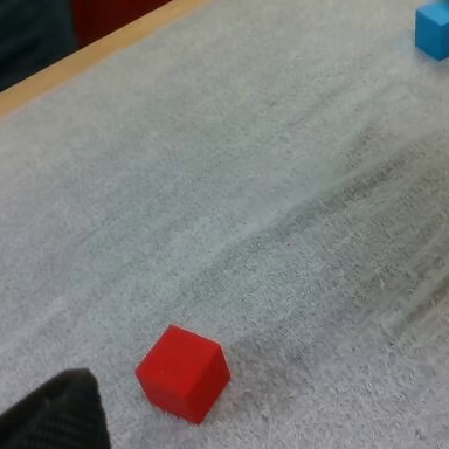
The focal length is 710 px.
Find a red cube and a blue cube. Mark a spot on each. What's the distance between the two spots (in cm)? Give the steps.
Red cube: pixel (184, 373), depth ≈ 43.6 cm
Blue cube: pixel (443, 29), depth ≈ 68.1 cm
Difference across the image ≈ 34.1 cm
Depth difference = 68.1 - 43.6 = 24.5 cm
Total distance = sqrt(difference across the image^2 + depth difference^2) = sqrt(34.1^2 + 24.5^2) = 42.0 cm
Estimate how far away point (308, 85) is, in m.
0.693
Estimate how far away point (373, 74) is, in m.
0.698
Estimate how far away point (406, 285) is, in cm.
51.7
